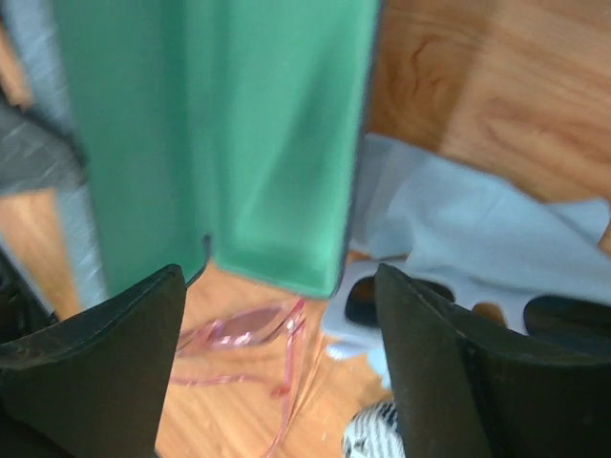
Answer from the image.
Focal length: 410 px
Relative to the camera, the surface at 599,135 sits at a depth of 16 cm.
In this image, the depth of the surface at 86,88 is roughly 11 cm.
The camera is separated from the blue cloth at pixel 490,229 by 17 cm.
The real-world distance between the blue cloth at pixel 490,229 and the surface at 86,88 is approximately 16 cm.
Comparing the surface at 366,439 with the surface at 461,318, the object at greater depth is the surface at 366,439.
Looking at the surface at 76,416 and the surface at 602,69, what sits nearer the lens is the surface at 76,416.
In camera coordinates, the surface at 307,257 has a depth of 18 cm.
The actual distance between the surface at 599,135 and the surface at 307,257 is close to 12 cm.
